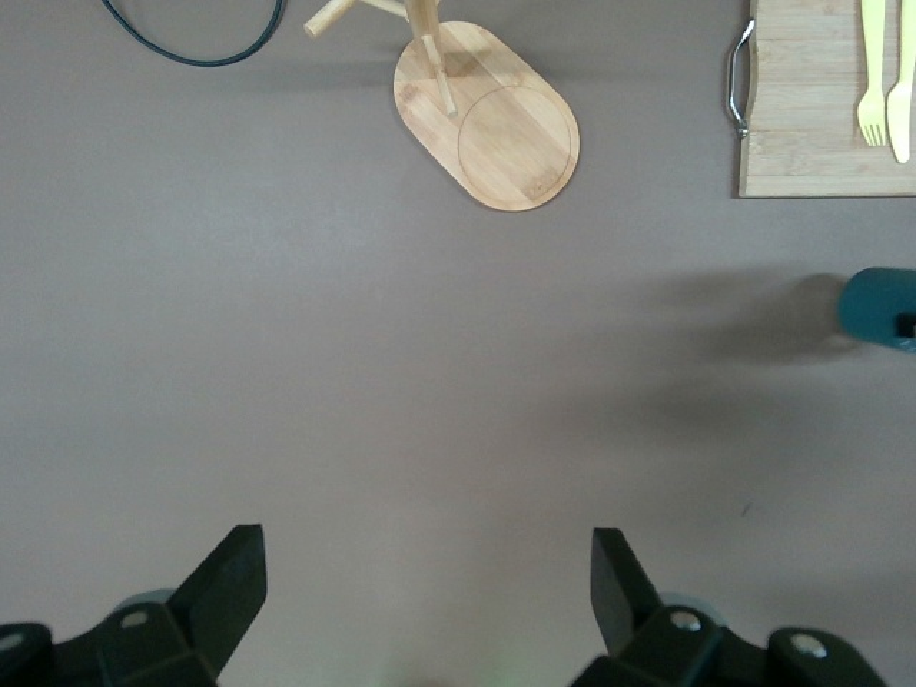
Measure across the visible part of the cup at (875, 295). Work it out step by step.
True span ≈ 8.1 cm
Opposite edges: (875, 268), (875, 344)
Apparent span = 344 − 268 = 76 px
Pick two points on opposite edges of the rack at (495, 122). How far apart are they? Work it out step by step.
True span ≈ 13.1 cm
Opposite edges: (409, 131), (500, 41)
Apparent span = √((500 − 409)² + (131 − 41)²) = 128 px
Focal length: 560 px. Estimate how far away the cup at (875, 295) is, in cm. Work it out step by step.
Distance = focal length × true span / apparent span = 560 × 8.1 / 76 = 59.7 cm
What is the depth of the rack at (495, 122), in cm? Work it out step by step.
Distance = focal length × true span / apparent span = 560 × 13.1 / 128 = 57.3 cm
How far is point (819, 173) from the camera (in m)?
0.581
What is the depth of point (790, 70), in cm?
56.6
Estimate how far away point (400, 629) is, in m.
0.685
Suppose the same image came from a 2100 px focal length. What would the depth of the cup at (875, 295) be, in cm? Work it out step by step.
Distance = focal length × true span / apparent span = 2100 × 8.1 / 76 = 223.8 cm
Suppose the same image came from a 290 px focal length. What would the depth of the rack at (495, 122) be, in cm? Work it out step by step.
Distance = focal length × true span / apparent span = 290 × 13.1 / 128 = 29.7 cm
